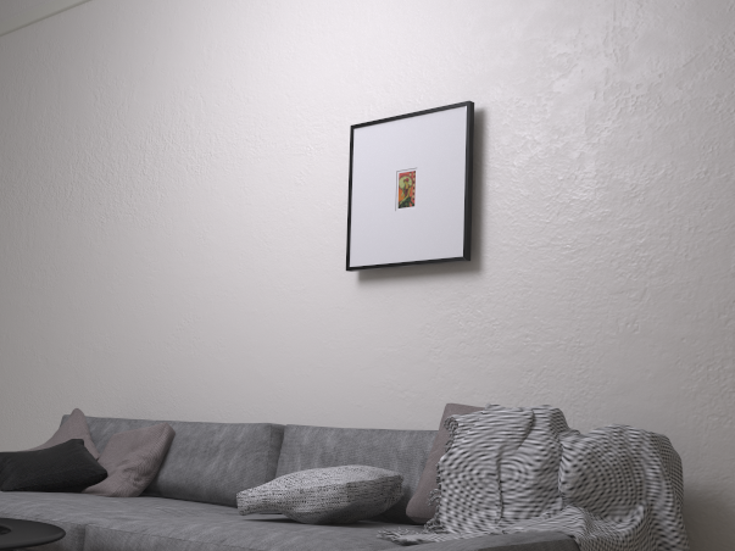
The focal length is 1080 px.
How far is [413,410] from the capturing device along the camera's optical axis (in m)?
3.98

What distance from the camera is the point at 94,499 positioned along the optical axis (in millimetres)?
3925

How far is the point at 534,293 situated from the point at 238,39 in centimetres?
200

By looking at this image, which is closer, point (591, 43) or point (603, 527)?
point (603, 527)

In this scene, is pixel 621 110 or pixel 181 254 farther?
pixel 181 254

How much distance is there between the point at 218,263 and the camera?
15.8 feet

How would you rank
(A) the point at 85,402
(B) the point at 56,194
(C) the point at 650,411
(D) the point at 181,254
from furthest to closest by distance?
(B) the point at 56,194 > (A) the point at 85,402 > (D) the point at 181,254 > (C) the point at 650,411

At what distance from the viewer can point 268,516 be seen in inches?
140

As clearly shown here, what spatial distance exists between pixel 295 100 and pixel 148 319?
1296mm

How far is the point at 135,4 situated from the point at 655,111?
9.74ft

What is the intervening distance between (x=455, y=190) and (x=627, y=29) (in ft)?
2.61

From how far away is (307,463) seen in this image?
3809mm

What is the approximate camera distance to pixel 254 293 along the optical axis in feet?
15.2

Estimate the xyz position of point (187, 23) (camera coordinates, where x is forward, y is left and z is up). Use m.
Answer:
(5.15, 0.85, 1.18)

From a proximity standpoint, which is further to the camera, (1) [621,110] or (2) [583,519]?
(1) [621,110]

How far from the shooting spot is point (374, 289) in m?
4.18

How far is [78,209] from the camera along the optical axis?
5.58 m

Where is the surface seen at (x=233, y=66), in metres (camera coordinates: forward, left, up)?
(4.89, 0.60, 0.93)

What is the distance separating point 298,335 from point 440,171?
0.96 metres

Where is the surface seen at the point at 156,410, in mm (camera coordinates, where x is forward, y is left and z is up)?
(4980, 978, -625)

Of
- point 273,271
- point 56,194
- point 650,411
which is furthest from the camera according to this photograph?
point 56,194

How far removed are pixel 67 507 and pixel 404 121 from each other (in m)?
1.85

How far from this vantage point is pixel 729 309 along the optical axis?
10.6ft
